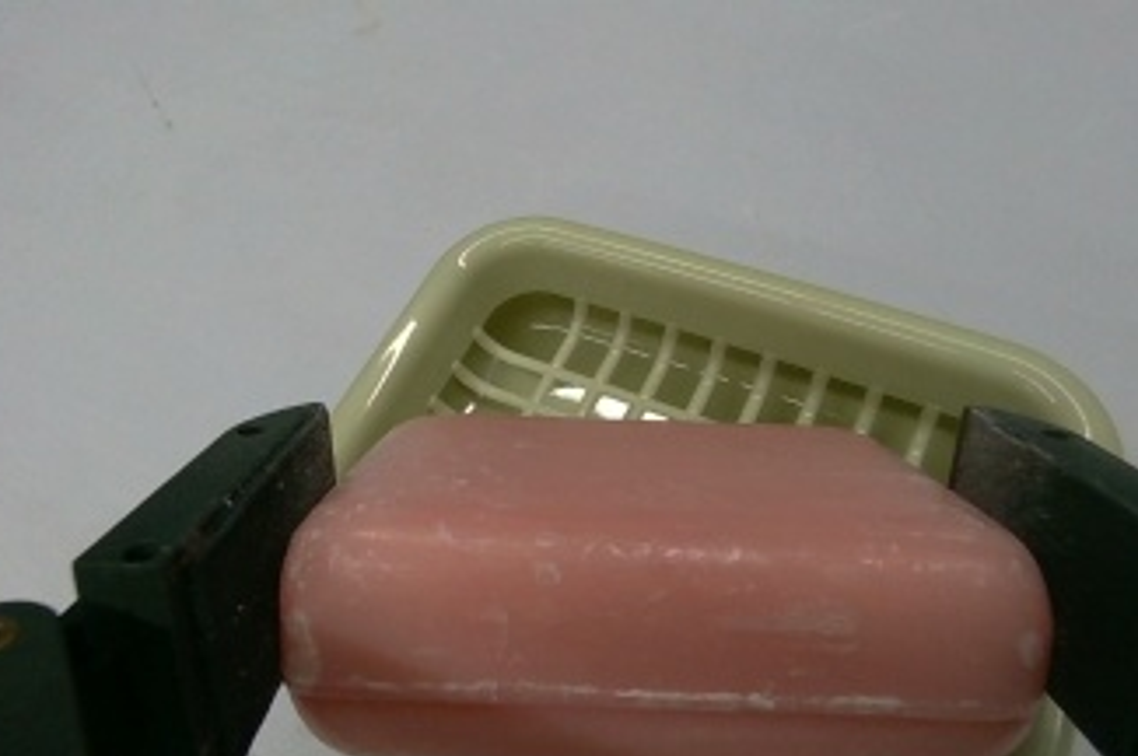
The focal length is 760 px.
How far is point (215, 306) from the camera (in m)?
0.20
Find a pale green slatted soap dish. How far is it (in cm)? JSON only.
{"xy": [569, 323], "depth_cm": 15.8}
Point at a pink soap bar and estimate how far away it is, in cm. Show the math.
Pixel: (642, 596)
Endpoints: (285, 584), (1048, 610)
Size in pixels = sqrt((1048 - 285)^2 + (610 - 584)^2) = 763 px
Real size ≈ 7.1 cm
Distance from the camera = focal length * real size / size in pixels = 760 * 7.1 / 763 = 7.1 cm
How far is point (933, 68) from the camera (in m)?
0.20
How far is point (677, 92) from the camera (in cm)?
21.3
